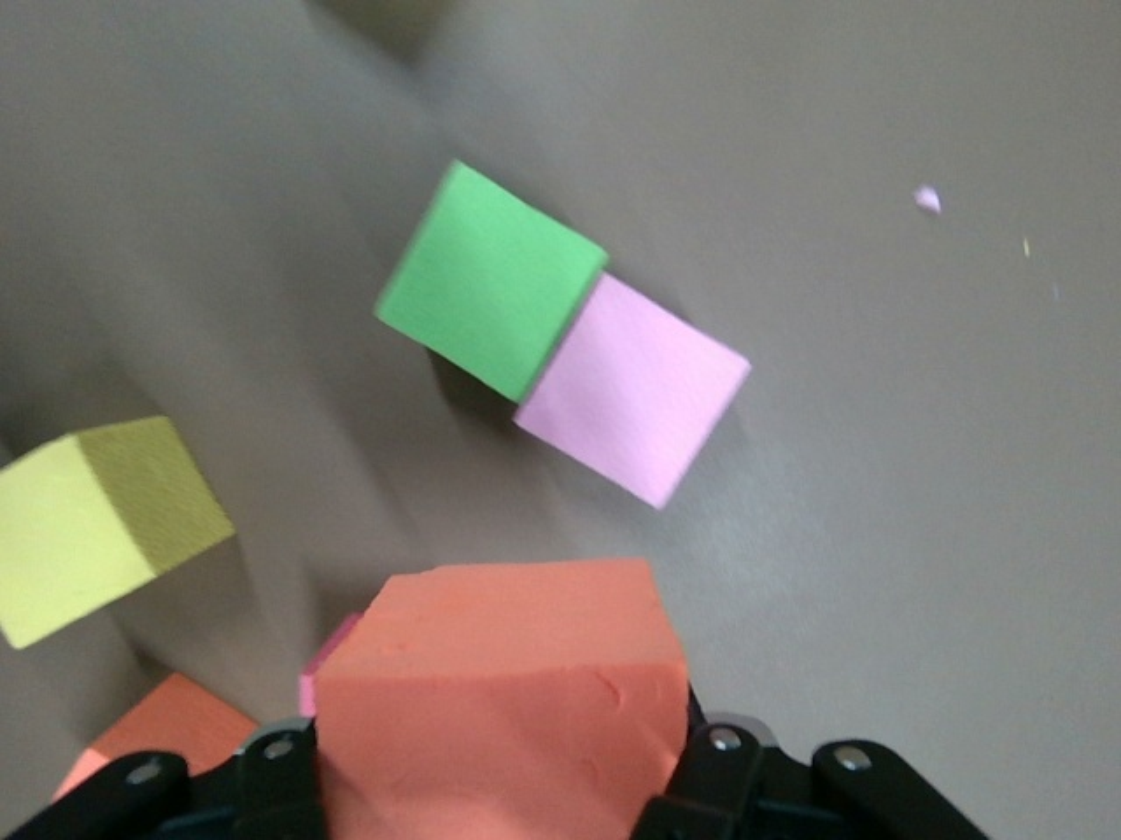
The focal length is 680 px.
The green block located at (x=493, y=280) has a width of 0.059 meters.
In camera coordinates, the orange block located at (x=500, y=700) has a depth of 0.105 meters.
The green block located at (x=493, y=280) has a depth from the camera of 0.231 meters.
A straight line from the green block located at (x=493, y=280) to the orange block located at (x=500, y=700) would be 0.157 meters long.
